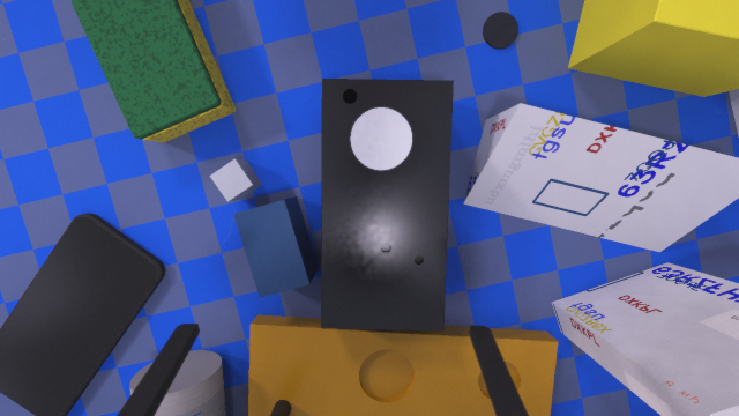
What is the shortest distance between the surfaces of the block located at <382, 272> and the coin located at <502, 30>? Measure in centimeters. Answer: 4.9
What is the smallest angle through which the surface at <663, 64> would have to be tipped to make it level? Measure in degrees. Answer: 90
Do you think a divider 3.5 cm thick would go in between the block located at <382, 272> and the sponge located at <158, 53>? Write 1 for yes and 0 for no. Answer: 1
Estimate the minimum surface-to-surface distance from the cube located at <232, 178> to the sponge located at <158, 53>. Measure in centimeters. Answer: 3.3
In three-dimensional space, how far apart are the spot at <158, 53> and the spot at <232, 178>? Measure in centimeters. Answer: 8.6
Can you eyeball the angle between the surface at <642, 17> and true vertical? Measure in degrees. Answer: 0
